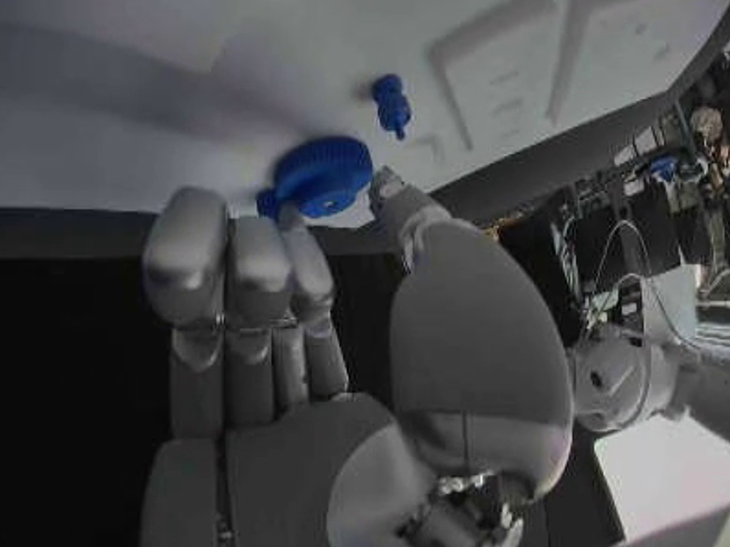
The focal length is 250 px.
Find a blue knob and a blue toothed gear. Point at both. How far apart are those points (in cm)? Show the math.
Blue knob: pixel (393, 107), depth ≈ 8.9 cm
Blue toothed gear: pixel (321, 177), depth ≈ 12.9 cm
Difference in the image plane ≈ 3.4 cm
Depth difference = 12.9 - 8.9 = 4.0 cm
Distance = √(difference in the image plane² + depth difference²) = √(3.4² + 4.0²) = 5.2 cm
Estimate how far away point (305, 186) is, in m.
0.13
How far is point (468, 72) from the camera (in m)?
0.09
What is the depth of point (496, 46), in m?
0.07
